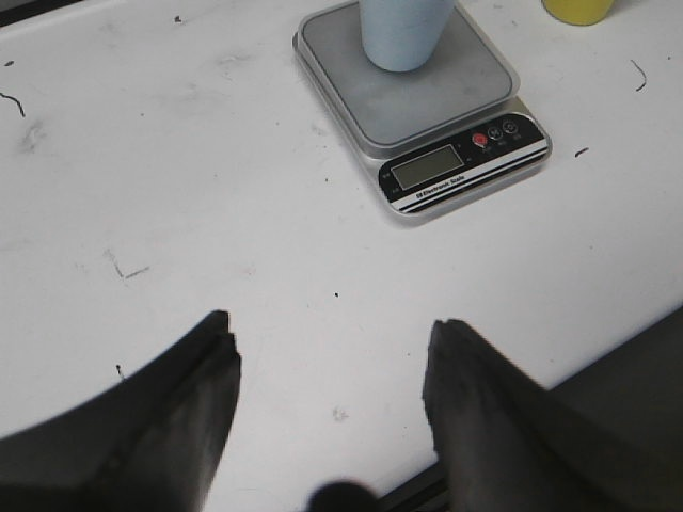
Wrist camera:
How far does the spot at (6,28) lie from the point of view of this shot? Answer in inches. around 18.4in
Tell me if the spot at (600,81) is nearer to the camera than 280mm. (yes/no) no
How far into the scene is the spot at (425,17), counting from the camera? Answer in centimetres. around 35.5cm
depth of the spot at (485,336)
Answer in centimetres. around 36.6cm
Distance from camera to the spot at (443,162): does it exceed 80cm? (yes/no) no
